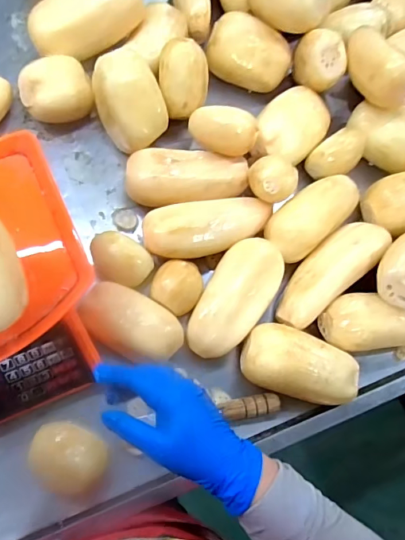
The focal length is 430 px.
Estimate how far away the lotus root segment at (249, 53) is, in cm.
61.3
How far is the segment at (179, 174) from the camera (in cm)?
57.2
